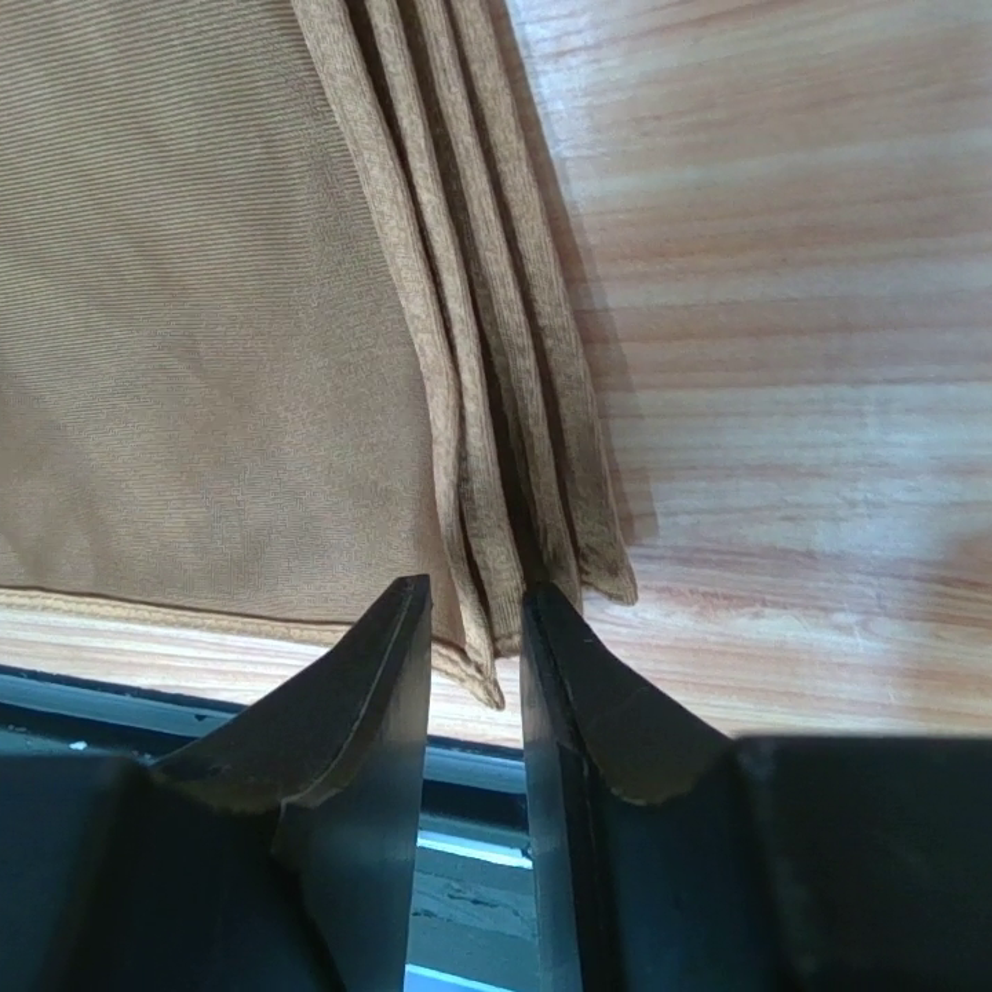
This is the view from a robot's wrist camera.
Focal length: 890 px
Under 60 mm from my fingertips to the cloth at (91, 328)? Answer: no
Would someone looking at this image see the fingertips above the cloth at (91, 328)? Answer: no
